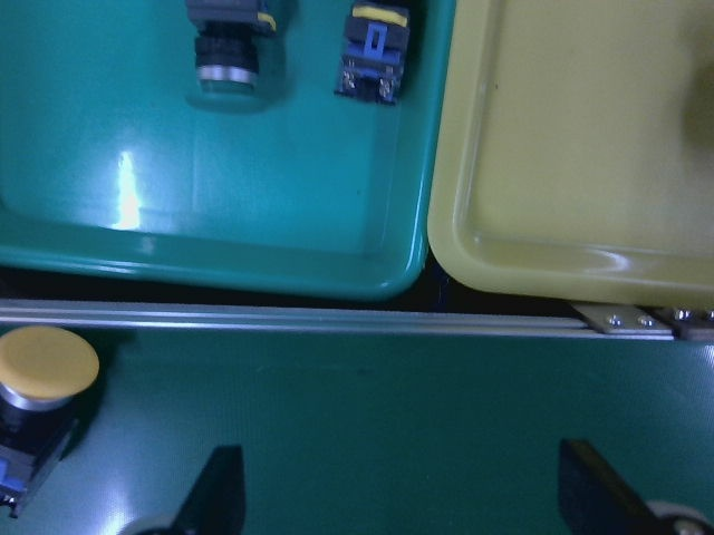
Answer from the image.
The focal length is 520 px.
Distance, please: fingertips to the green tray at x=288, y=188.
16.4 centimeters from the fingertips.
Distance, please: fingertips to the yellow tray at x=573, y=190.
18.8 centimeters from the fingertips.
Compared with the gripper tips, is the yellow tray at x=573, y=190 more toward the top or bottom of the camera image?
The yellow tray at x=573, y=190 is nearer the top of the camera image than the gripper tips.
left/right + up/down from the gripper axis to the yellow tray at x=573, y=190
It's 10.4 centimeters right and 8.6 centimeters up.
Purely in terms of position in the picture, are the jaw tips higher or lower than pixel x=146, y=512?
The jaw tips are higher in the picture.
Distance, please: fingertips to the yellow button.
14.6 centimeters from the fingertips.
